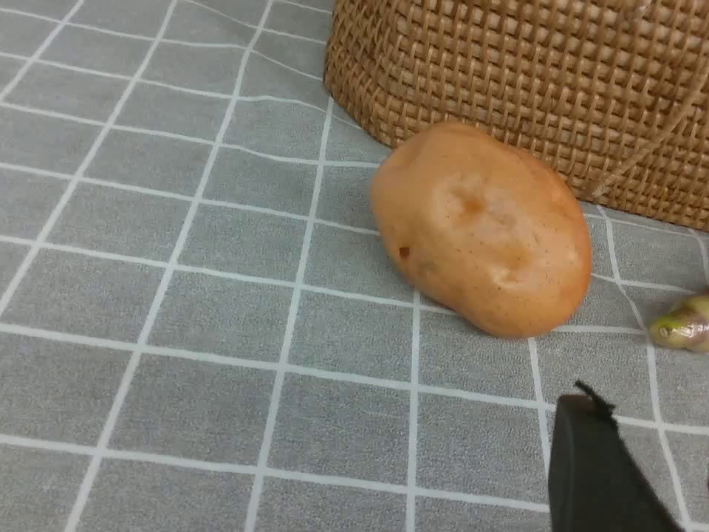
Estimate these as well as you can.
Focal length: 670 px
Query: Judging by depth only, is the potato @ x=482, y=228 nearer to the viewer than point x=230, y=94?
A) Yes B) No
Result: A)
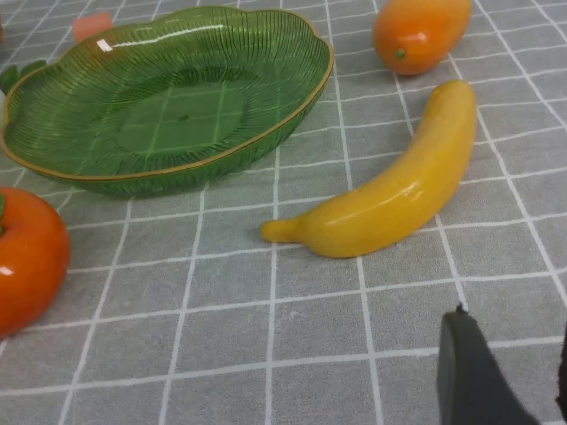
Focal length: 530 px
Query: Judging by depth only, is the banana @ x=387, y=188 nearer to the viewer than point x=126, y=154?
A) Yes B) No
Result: A)
